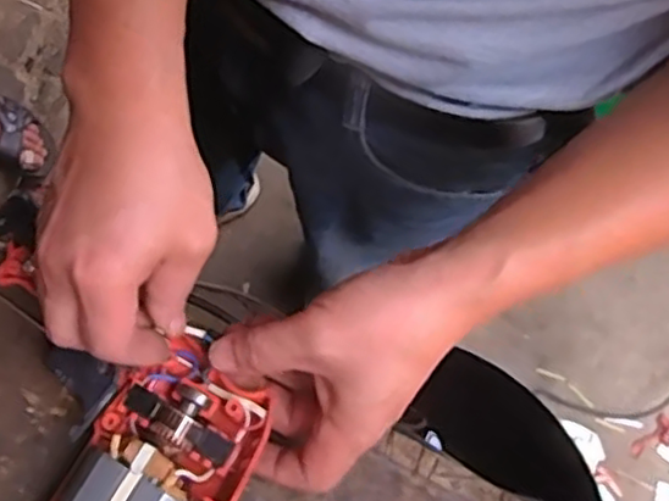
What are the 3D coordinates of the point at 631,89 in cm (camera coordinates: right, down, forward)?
(14.2, -7.9, 38.3)

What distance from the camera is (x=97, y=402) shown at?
382 millimetres

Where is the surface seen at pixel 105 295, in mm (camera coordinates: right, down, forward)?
(-98, 19, 322)

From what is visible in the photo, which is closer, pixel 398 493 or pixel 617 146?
pixel 617 146

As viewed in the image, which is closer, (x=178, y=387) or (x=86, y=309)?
(x=86, y=309)

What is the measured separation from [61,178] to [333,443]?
176 millimetres

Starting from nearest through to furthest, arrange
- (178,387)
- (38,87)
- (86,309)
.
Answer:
(86,309) → (178,387) → (38,87)

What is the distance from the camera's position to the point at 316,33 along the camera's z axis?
377 millimetres

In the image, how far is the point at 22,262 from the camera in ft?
1.365

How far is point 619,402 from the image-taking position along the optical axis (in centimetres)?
133.1

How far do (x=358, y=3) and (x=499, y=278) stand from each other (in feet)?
0.456

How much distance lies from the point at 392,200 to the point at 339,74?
149 mm

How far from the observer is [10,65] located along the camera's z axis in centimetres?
129.1

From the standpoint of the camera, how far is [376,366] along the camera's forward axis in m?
0.356

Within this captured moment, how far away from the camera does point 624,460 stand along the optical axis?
4.239ft

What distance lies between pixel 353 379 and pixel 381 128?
0.544ft

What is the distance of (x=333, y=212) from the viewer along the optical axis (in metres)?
0.635

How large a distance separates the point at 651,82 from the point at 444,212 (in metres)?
0.207

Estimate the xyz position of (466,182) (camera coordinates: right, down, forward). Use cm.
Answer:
(8.5, -4.5, 50.8)

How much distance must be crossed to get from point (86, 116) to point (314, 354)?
0.147 meters

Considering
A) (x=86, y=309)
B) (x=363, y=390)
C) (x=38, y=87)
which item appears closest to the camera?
(x=86, y=309)

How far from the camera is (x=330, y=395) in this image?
368mm
